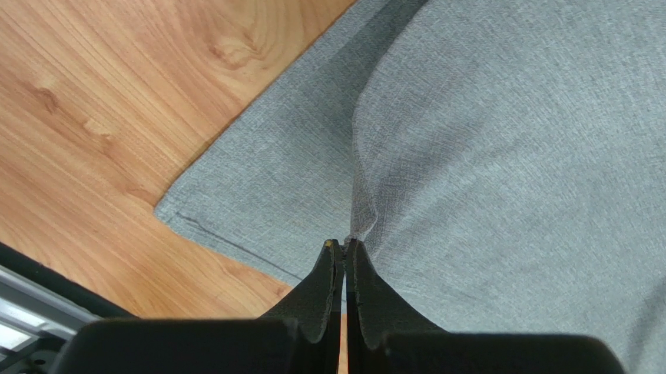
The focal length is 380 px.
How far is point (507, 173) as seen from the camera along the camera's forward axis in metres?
0.237

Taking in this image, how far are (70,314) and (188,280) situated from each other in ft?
0.287

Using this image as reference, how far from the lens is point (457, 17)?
0.172 m

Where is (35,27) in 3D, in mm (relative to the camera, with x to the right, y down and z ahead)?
(-117, -63, 156)

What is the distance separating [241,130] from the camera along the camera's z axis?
196 millimetres

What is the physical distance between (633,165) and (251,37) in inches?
10.29

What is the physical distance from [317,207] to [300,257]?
4.4 centimetres

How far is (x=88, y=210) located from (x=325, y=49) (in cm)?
15.2

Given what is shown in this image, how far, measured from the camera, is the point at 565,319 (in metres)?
0.353

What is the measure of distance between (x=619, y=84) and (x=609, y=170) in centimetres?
6.9

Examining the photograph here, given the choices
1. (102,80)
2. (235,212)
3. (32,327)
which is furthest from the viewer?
(32,327)

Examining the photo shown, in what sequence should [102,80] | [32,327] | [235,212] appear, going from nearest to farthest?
[102,80]
[235,212]
[32,327]

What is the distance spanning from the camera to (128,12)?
158mm

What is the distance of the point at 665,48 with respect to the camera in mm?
199

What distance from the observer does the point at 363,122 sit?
178 mm

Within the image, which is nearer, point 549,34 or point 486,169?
point 549,34

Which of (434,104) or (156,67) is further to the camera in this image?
(434,104)

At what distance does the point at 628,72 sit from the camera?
0.678 ft

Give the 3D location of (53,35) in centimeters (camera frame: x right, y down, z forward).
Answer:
(-11.2, -6.1, 15.9)

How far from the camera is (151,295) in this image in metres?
0.255

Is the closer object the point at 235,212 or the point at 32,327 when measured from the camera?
the point at 235,212

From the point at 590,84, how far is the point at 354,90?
0.135 m

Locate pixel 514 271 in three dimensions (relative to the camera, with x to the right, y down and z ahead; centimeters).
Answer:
(14.6, 6.8, 29.9)
